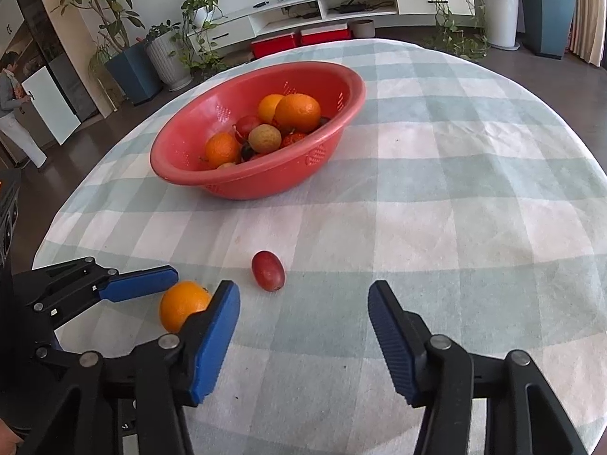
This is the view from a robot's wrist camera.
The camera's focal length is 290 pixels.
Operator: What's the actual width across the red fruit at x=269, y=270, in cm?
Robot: 1.9 cm
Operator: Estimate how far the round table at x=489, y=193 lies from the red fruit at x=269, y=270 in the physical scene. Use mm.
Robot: 166 mm
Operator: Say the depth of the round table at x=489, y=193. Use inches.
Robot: 7.1 in
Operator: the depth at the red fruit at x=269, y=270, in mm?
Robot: 174 mm
